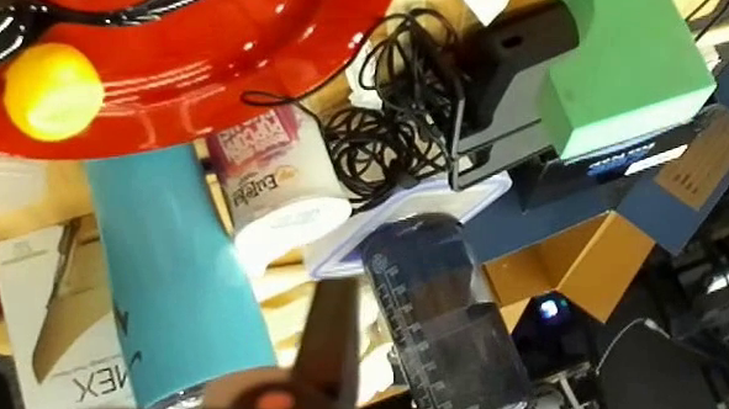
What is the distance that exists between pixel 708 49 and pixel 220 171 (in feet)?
1.494

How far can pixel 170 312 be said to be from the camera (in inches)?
21.85

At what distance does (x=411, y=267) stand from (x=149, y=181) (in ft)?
0.811

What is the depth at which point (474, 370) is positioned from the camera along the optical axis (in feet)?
2.311

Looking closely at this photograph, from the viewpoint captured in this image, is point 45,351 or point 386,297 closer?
point 45,351

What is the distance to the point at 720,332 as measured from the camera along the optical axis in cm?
477.6

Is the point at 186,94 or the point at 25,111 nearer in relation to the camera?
the point at 25,111

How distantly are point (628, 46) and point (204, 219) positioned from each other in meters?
0.286

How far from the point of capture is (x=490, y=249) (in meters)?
0.901

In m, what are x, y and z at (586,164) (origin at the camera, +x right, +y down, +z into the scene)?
(0.201, -0.036, 0.804)

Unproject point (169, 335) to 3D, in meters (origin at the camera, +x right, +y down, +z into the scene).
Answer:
(-0.114, 0.078, 0.547)

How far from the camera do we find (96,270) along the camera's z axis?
0.657 meters

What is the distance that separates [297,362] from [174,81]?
42.5 cm

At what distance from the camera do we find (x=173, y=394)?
1.741ft

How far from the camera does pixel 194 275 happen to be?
1.876 feet

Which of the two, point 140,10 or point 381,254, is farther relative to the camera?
point 381,254

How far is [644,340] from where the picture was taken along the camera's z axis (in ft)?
15.964
